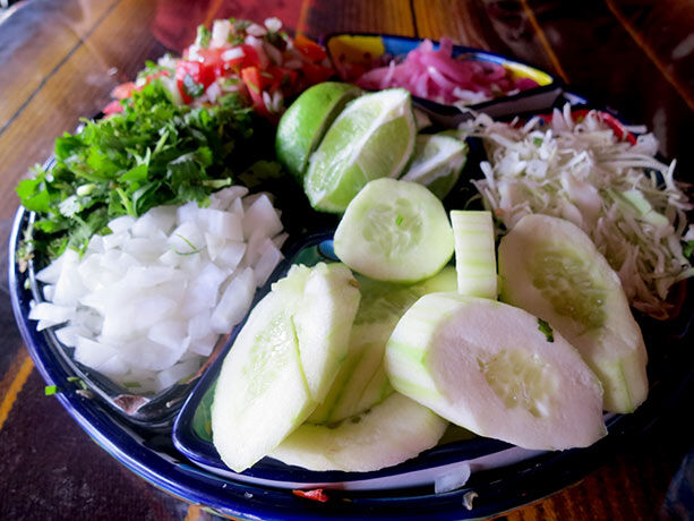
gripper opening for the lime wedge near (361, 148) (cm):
3
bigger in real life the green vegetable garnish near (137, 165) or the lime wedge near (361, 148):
green vegetable garnish
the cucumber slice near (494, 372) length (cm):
6
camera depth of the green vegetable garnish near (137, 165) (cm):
25
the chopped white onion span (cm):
9
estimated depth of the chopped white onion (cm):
24
